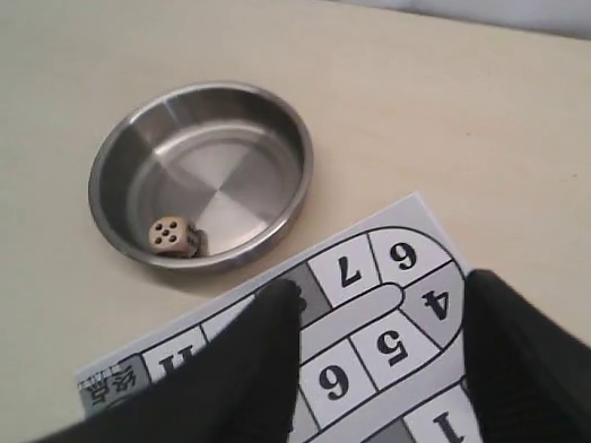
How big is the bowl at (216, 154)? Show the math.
Physical size ≈ 18.0 cm
Edges: (89, 177), (311, 177)
Size in the image = 311 - 89 = 222 px
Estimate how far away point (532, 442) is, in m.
0.08
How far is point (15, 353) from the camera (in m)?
0.42
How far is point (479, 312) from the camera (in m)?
0.10
